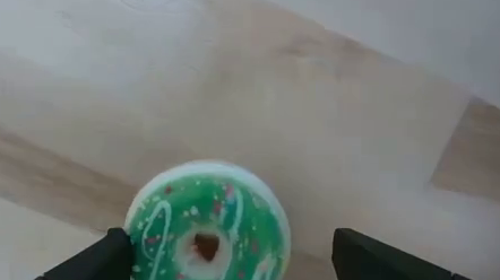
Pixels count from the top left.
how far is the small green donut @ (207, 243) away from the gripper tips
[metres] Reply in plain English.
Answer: Straight-line range from the fingertips to the small green donut @ (207, 243): 0.010m.
